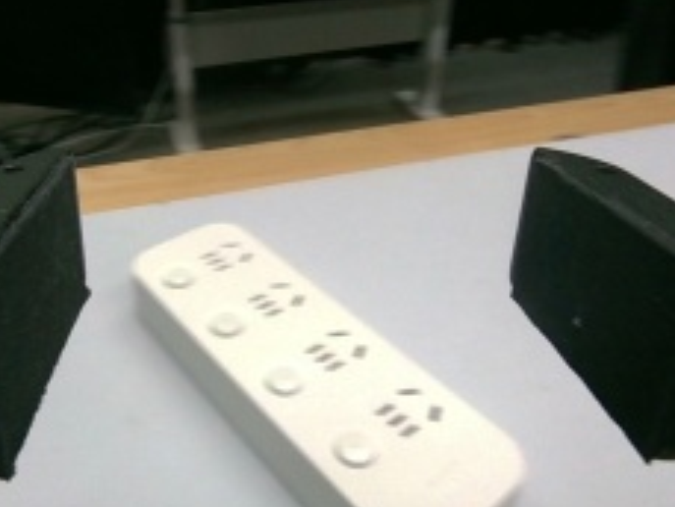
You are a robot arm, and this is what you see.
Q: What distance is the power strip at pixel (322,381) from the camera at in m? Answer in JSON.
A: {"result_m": 0.277}
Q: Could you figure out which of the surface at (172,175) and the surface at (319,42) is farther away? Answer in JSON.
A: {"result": "surface at (319,42)"}
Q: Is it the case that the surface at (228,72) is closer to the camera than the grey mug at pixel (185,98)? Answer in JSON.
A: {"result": null}
